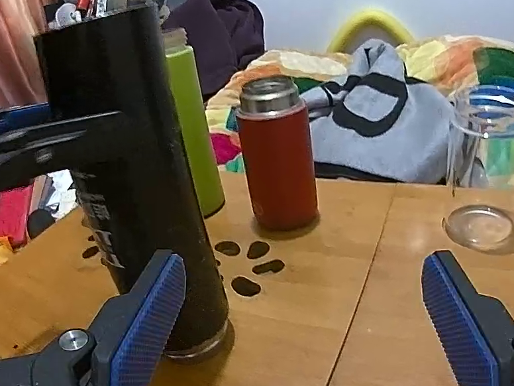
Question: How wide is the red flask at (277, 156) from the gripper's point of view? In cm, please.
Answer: I'd put it at 5.9 cm.

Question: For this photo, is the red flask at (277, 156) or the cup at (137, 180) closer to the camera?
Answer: The cup is the nearer one.

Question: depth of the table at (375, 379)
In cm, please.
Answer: The depth is 20.7 cm.

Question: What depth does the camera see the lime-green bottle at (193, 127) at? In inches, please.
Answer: Estimated at 14.3 in.

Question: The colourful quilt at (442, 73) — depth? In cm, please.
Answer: Approximately 90.6 cm.

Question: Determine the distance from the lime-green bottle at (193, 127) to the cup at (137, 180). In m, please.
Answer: Around 0.195 m.

